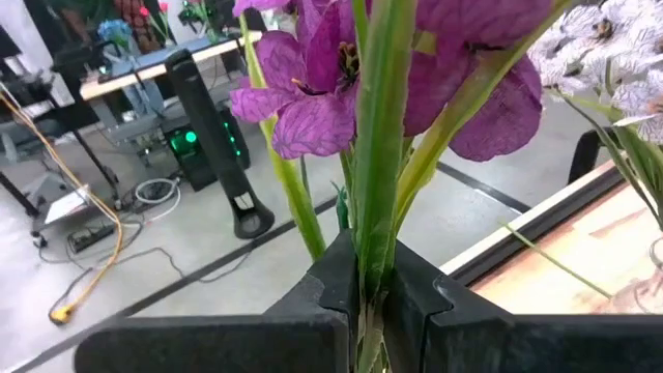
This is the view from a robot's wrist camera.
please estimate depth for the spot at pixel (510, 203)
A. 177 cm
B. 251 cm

A

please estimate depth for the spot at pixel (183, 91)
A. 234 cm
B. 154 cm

B

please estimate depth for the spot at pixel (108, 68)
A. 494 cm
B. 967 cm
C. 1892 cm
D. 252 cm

D

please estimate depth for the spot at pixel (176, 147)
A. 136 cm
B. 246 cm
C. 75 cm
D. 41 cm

B

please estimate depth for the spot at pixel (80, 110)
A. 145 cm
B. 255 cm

B

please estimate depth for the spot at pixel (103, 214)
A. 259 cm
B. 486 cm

A

